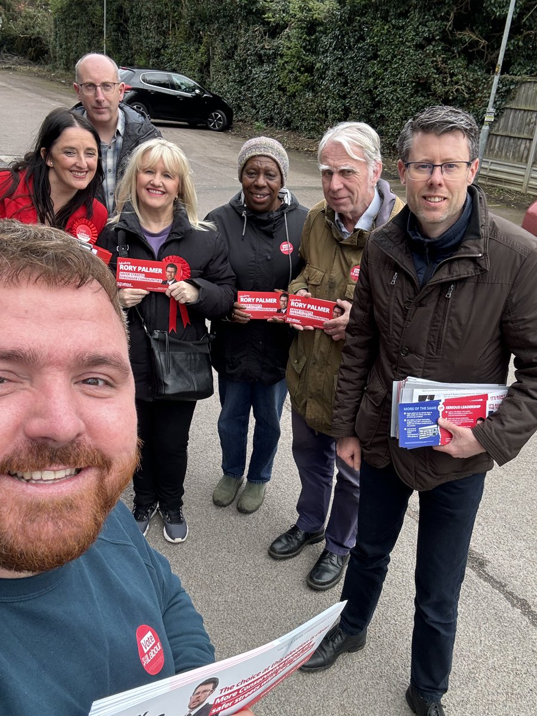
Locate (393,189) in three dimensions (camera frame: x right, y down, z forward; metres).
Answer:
(2.64, -3.57, 12.24)

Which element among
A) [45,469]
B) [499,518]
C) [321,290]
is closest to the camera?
[45,469]

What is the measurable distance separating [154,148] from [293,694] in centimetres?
260

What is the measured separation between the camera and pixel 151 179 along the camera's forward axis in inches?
113

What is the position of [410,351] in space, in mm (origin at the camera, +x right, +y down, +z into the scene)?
(503, -22, 2045)

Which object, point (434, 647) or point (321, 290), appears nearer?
point (434, 647)

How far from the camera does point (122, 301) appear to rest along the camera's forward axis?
2.76 m

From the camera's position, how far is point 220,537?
335 centimetres

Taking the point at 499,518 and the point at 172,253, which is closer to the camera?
the point at 172,253

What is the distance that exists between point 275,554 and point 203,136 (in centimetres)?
1656

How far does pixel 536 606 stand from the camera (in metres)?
2.86

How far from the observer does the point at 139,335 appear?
2.93m

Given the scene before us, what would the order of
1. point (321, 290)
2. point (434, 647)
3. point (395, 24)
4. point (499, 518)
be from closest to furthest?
point (434, 647), point (321, 290), point (499, 518), point (395, 24)

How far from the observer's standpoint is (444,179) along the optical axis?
1.89m

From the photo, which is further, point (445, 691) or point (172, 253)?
point (172, 253)

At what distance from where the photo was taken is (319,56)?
1642cm

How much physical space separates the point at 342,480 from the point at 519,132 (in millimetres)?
12679

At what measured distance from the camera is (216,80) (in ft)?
70.0

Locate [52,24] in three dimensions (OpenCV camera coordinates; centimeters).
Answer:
(-1305, -2016, 3500)

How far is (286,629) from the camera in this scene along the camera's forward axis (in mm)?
2758

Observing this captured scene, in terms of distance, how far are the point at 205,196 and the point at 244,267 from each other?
768 cm

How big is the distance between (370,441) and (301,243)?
126 centimetres

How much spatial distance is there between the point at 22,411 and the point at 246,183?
91.2 inches
